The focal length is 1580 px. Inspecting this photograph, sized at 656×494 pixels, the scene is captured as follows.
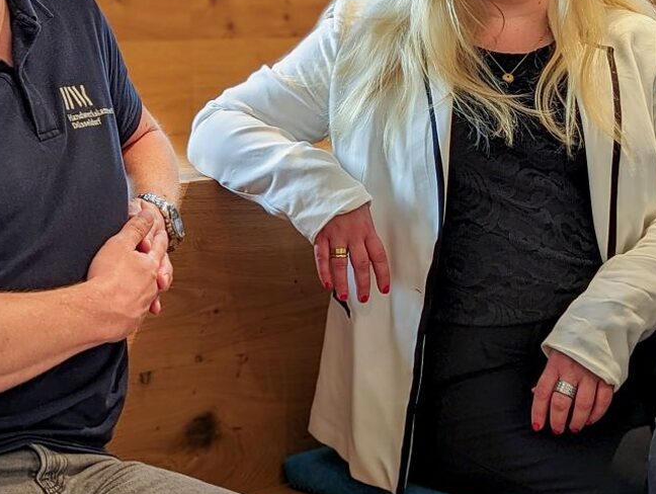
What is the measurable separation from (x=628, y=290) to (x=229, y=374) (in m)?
0.56

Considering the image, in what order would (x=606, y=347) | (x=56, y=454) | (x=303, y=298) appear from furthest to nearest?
(x=303, y=298) → (x=606, y=347) → (x=56, y=454)

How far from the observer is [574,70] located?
6.69 ft

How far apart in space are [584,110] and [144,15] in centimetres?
127

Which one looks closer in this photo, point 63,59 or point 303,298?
point 63,59

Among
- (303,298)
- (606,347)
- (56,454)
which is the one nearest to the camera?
(56,454)

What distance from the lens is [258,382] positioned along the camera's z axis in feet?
7.28

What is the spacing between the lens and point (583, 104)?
79.7 inches

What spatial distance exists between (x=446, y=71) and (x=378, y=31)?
5.4 inches

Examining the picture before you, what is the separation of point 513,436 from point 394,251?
277 millimetres

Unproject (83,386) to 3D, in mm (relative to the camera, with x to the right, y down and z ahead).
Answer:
(-253, 144, 1627)

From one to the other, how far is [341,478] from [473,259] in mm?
359

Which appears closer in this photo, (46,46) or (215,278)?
(46,46)

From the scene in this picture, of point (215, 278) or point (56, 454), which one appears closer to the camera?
point (56, 454)

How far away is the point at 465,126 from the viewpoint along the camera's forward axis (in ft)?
6.70

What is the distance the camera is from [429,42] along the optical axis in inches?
80.8

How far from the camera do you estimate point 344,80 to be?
6.97 ft

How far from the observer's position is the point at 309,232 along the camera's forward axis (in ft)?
6.57

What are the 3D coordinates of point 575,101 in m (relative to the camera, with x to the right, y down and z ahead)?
(0.31, -0.18, 2.03)

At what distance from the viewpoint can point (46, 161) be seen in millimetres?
1595

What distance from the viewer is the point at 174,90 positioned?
123 inches

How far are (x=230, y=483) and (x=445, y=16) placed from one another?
2.30ft

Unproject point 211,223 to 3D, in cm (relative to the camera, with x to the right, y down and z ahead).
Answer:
(-16, -3, 213)
